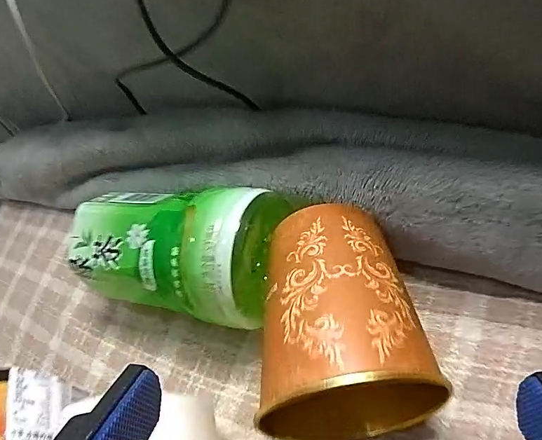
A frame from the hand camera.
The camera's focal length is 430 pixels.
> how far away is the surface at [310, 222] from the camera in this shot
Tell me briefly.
In camera coordinates, the surface at [310, 222] has a depth of 17 centimetres.
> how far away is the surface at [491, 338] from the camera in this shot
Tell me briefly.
In camera coordinates, the surface at [491, 338] has a depth of 16 centimetres.
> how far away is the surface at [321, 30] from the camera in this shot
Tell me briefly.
In camera coordinates, the surface at [321, 30] has a depth of 17 centimetres.
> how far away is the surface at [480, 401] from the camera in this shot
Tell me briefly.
In camera coordinates, the surface at [480, 401] has a depth of 15 centimetres.
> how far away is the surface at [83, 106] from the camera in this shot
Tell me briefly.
In camera coordinates, the surface at [83, 106] has a depth of 31 centimetres.
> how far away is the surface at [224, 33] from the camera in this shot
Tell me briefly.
In camera coordinates, the surface at [224, 33] has a depth of 19 centimetres.
